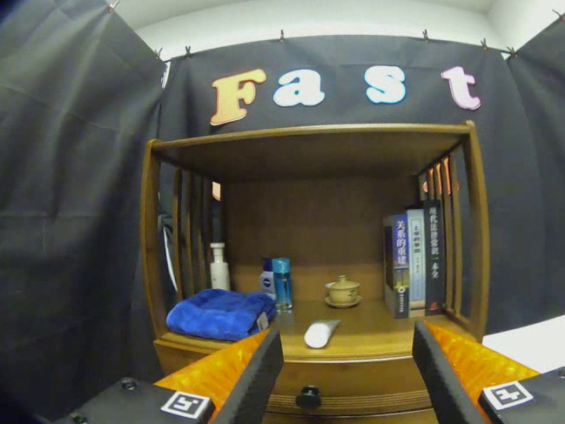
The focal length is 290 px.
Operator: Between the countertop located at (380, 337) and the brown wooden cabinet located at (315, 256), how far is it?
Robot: 35.8 cm.
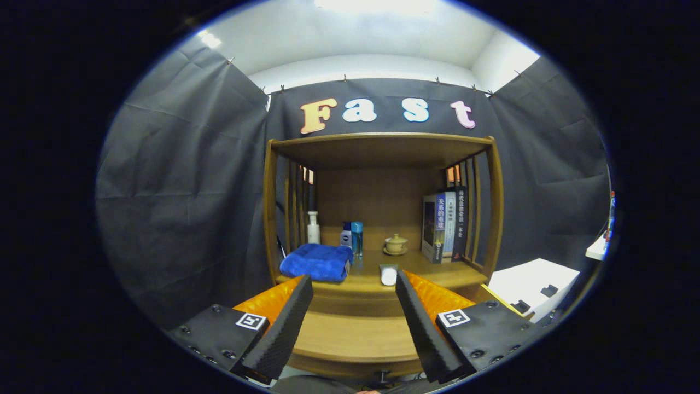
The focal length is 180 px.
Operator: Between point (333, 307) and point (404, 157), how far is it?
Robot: 56.9 cm.
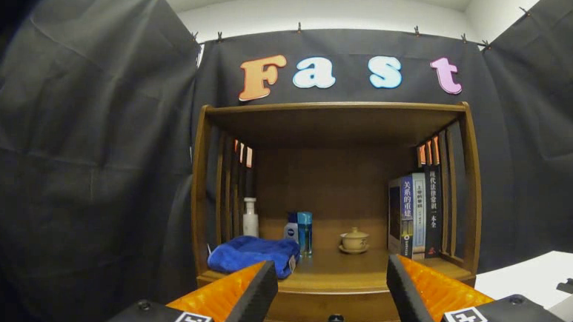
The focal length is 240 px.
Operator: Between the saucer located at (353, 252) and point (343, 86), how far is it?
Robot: 103.8 cm.
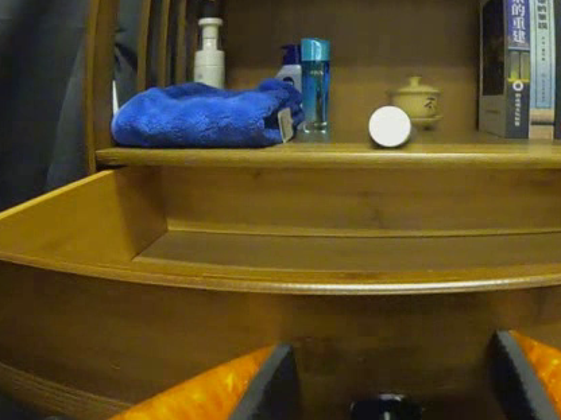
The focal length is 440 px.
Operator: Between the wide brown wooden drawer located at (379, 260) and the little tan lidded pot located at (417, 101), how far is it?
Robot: 29.7 cm.
